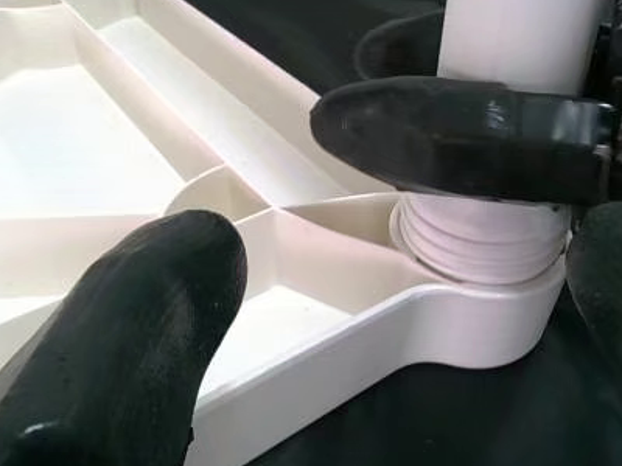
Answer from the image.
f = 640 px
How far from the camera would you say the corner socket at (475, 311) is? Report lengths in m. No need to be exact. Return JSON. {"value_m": 0.16}
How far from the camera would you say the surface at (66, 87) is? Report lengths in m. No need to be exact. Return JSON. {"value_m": 0.29}
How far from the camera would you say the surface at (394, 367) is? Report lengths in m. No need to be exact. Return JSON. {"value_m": 0.17}
